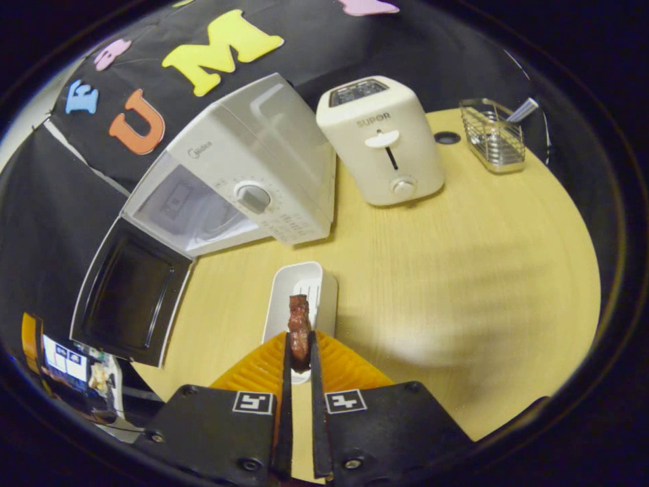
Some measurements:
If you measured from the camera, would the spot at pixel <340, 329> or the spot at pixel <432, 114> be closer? spot at pixel <340, 329>
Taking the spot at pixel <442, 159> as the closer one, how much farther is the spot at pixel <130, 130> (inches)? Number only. 7.3
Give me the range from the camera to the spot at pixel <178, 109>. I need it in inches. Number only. 18.5
